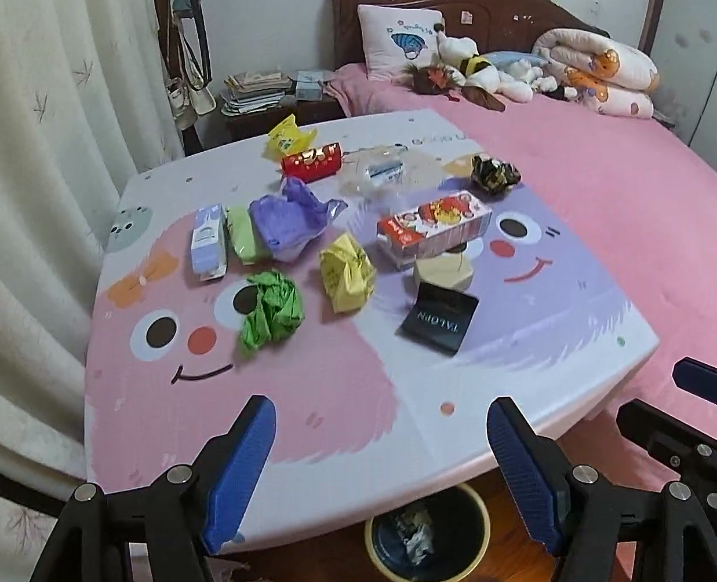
How far is pixel (207,516) from pixel (344,26)? [millimeters] Roughly is fine.
1863 mm.
What is the depth value of pixel (573,385)? [millimeters] Roughly is fine.
304 mm.
What is the depth value of pixel (473,446)? [millimeters] Roughly is fine.
273 mm.
Which object has the greater depth, pixel (541,57) or pixel (207,516)?
Pixel (541,57).
which is nearer, pixel (661,485) or pixel (344,26)
Pixel (661,485).
